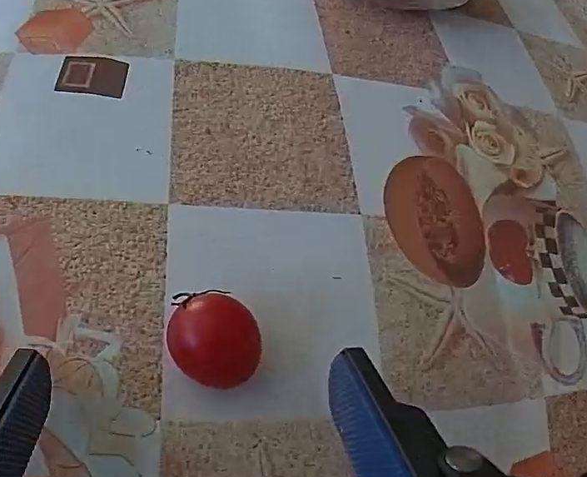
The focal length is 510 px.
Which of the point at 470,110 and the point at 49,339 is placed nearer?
the point at 49,339

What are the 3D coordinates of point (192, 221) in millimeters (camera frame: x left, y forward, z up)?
(30, 153, 5)

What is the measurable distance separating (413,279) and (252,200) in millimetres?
58

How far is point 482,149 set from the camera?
0.203 meters

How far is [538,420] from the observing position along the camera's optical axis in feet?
0.501

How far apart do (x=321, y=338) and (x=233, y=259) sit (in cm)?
3.5

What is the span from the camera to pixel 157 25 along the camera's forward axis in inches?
7.50

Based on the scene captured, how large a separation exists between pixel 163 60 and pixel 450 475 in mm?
168

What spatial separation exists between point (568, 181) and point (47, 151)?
0.707 feet

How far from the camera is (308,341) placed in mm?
145

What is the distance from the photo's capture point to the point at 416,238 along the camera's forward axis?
17.2 centimetres

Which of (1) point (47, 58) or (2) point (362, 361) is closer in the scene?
(2) point (362, 361)

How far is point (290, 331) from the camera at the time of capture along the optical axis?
0.145 m

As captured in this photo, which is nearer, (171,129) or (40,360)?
(40,360)

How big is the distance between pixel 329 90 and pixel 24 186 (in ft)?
0.388

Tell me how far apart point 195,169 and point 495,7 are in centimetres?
22.0

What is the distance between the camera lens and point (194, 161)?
16.3cm

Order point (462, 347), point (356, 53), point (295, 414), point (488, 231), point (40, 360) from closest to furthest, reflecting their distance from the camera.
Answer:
point (40, 360)
point (295, 414)
point (462, 347)
point (488, 231)
point (356, 53)

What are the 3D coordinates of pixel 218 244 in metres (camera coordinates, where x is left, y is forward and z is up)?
(0.022, 0.152, -0.002)

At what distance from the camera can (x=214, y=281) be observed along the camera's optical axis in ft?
0.479

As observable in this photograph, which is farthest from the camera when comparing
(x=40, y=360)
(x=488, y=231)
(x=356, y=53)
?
(x=356, y=53)

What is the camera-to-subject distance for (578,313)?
0.583ft

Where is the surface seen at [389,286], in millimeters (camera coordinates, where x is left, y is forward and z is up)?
(-31, 160, -15)
